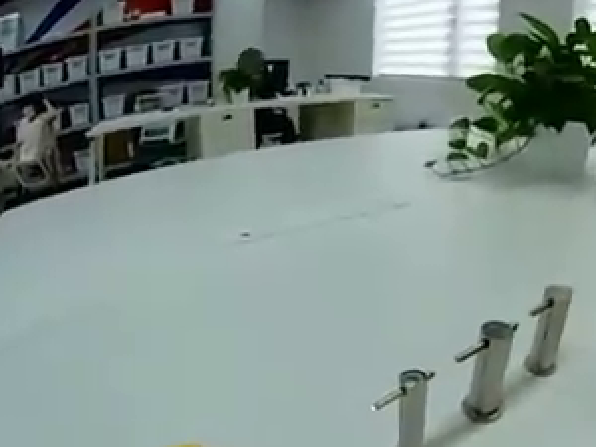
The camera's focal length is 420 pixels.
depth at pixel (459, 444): 205 mm.
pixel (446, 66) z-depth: 3359 mm.
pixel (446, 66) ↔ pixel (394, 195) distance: 3200 mm.
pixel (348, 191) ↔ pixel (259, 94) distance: 3115 mm.
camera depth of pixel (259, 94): 3587 mm.
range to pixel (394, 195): 672 mm.
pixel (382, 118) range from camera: 3446 mm.
